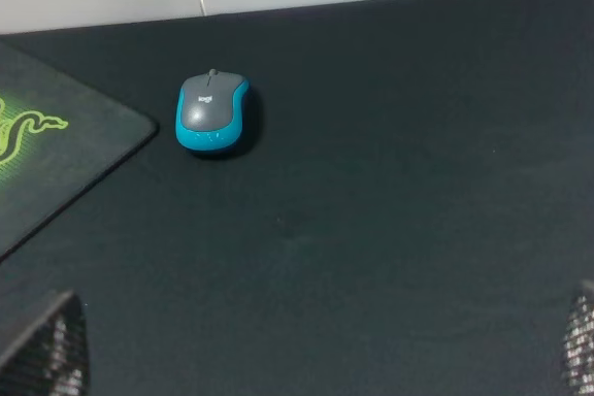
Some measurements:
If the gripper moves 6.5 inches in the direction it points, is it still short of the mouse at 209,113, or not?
yep
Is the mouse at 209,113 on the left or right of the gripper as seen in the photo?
left
